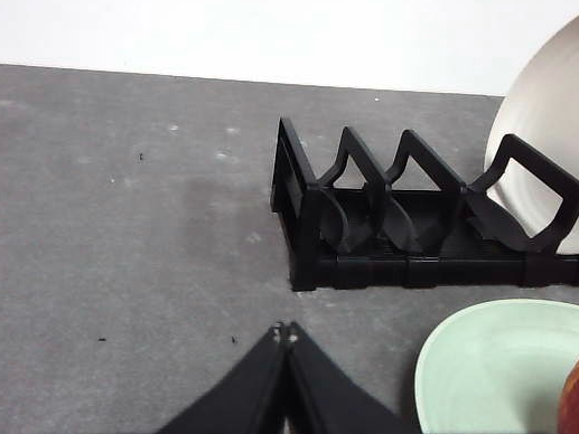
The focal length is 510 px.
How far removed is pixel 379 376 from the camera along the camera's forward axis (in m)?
0.284

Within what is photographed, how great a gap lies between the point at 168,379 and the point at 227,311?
62mm

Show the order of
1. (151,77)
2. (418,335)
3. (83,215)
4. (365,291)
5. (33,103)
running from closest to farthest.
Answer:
1. (418,335)
2. (365,291)
3. (83,215)
4. (33,103)
5. (151,77)

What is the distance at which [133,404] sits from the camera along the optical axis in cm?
25.1

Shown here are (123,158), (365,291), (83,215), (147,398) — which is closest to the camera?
(147,398)

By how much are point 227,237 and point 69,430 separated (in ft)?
0.598

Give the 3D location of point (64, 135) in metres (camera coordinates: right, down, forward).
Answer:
(-0.223, -0.080, 0.508)

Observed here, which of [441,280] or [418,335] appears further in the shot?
[441,280]

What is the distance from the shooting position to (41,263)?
13.22 inches

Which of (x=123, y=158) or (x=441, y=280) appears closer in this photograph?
(x=441, y=280)

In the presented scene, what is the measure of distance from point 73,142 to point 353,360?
35.5 centimetres

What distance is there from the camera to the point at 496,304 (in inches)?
12.11

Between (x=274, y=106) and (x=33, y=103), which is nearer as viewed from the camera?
(x=33, y=103)

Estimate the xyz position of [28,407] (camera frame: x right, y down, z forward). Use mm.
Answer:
(-126, 93, 243)

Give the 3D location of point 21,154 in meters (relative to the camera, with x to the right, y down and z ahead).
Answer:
(-0.242, -0.056, 0.462)

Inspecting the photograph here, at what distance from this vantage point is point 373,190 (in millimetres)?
348

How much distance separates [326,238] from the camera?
371 millimetres

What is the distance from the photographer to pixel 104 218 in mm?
389

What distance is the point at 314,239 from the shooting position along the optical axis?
1.091 feet

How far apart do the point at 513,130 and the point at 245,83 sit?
0.388m

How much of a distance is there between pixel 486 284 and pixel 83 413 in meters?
0.279

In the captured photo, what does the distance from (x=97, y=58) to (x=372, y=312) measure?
0.551 meters

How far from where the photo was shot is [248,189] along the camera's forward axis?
0.456 metres
